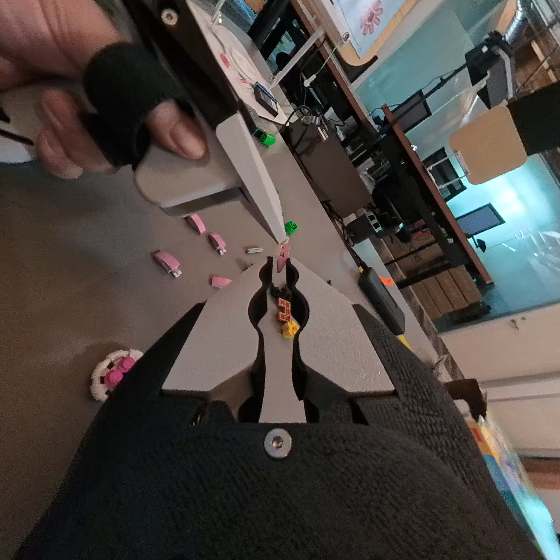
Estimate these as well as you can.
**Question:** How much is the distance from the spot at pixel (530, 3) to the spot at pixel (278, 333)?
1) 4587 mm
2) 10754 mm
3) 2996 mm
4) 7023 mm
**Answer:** 1) 4587 mm

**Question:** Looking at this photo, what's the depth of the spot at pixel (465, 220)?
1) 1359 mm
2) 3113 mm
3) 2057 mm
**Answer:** 3) 2057 mm

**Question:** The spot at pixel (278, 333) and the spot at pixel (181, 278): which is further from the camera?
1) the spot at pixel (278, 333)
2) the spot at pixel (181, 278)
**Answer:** 1) the spot at pixel (278, 333)

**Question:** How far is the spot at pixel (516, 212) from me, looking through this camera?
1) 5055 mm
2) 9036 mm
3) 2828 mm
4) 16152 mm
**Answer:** 3) 2828 mm

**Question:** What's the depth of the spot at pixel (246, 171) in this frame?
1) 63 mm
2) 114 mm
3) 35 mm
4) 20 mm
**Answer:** 2) 114 mm

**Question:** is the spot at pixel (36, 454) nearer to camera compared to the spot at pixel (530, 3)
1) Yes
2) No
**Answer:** 1) Yes

